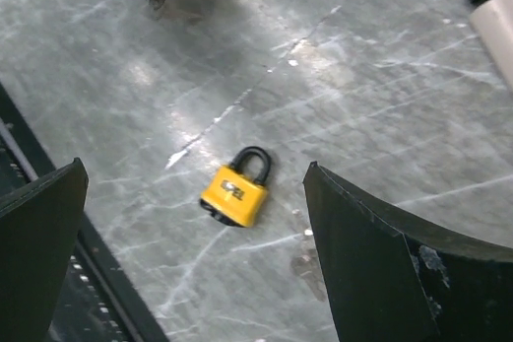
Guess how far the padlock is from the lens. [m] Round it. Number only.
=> 0.32
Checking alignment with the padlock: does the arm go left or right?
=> right
